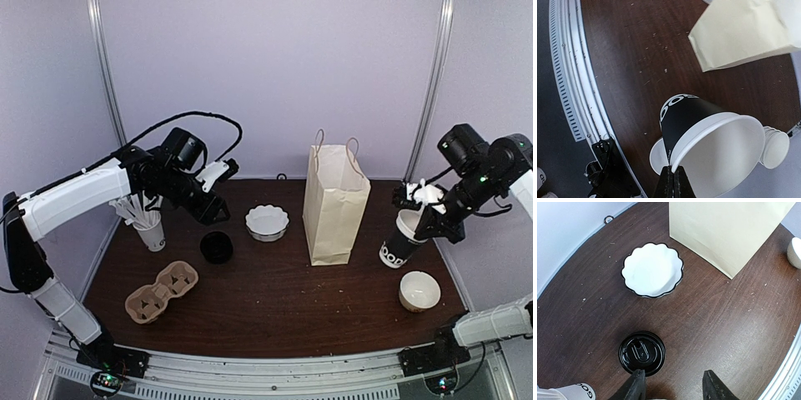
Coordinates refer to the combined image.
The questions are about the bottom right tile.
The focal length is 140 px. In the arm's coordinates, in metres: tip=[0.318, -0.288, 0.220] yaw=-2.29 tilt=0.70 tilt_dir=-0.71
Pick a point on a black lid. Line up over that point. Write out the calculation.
Black lid: pixel (641, 352)
Going straight down, the gripper lands at: (674, 354)
Offset right in the picture ≈ -0.064 m
Offset up in the picture ≈ 0.005 m
Picture right, in the arm's axes = (cos(yaw), sin(yaw)) = (cos(-2.29), sin(-2.29)) = (-0.659, -0.752)
Picture up, in the arm's axes = (-sin(yaw), cos(yaw)) = (0.752, -0.659)
Move = offset right × picture right + offset up × picture up = -0.064 × (-0.659, -0.752) + 0.005 × (0.752, -0.659) = (0.046, 0.045) m
Goal = tip + move = (0.318, -0.288) + (0.046, 0.045) = (0.364, -0.243) m
Length of the move = √(0.046² + 0.045²) = 0.064 m
Already lined up (within 0.02 m)? 0.064 ≥ 0.02, so no
